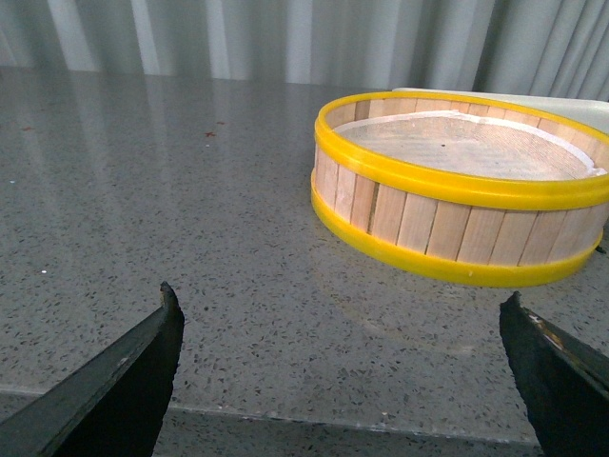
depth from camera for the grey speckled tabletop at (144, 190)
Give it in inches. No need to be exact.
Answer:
Somewhere near 13 inches.
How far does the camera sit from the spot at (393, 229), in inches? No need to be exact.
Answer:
9 inches from the camera.
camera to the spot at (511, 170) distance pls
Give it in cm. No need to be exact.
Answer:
Its depth is about 31 centimeters.
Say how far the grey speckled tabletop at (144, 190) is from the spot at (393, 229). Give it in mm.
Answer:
Around 211 millimeters.
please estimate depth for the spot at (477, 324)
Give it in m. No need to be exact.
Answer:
0.20 meters from the camera.
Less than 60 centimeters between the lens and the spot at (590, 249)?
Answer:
Yes
